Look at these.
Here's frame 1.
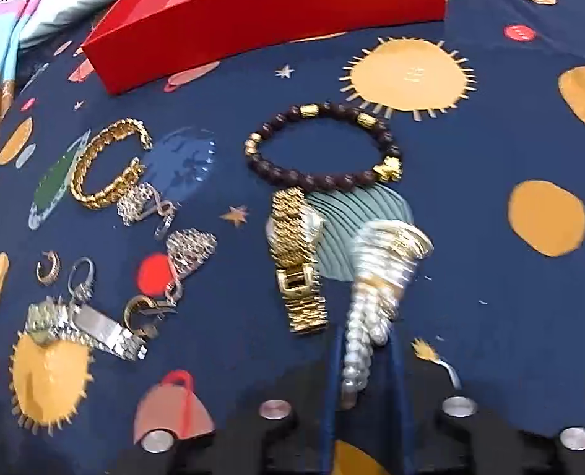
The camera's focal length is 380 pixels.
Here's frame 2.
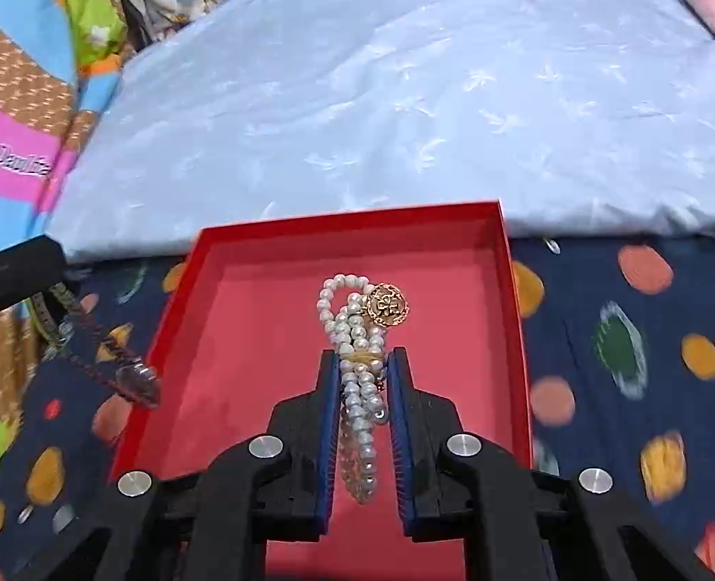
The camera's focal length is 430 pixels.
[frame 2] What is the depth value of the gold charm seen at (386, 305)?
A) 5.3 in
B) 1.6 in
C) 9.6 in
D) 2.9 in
A)
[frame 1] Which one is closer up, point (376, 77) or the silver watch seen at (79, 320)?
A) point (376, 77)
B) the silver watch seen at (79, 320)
B)
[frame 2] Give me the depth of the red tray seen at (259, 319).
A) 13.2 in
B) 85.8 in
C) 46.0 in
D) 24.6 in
A)
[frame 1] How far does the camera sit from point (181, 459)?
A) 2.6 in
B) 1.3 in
A)
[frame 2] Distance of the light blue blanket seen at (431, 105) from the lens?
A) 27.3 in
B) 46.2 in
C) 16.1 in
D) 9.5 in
C)
